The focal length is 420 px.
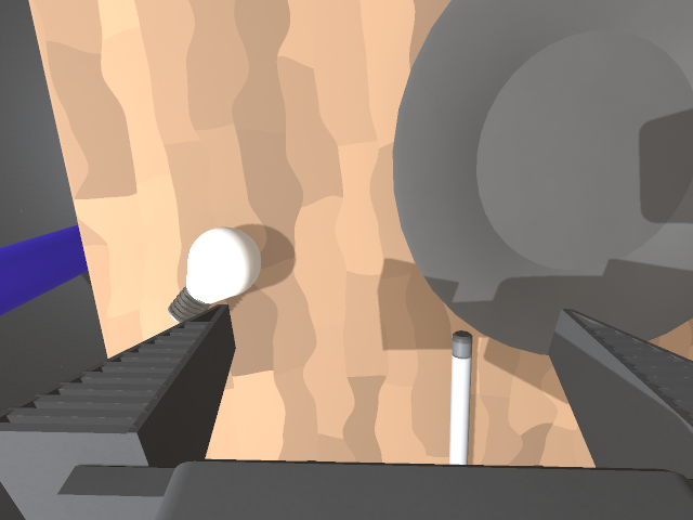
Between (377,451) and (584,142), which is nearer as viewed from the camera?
(584,142)

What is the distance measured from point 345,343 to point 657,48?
0.627ft

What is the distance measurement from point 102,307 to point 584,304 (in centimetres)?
22.7

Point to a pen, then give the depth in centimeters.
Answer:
(460,397), 20.8 centimeters

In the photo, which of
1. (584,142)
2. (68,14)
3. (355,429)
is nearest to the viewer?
(68,14)

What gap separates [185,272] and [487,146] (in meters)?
0.148

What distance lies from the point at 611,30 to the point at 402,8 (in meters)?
0.089

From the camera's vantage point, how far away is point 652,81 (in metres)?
0.182

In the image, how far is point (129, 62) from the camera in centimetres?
16.9

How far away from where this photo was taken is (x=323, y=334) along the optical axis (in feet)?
0.670

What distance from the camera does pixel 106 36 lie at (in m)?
0.166

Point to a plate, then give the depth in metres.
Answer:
(552, 165), 0.188 metres

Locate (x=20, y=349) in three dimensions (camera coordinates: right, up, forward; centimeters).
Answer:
(-69.4, -19.0, 88.4)

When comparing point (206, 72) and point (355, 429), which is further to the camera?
point (355, 429)

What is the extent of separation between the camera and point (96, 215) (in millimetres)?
183

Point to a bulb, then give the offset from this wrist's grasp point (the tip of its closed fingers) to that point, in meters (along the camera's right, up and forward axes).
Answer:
(217, 271), offset (-0.064, 0.015, 0.044)

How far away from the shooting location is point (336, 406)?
21.5 cm

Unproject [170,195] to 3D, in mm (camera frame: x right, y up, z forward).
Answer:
(-77, 28, 183)

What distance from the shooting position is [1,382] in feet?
2.949

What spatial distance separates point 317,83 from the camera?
17.6 cm
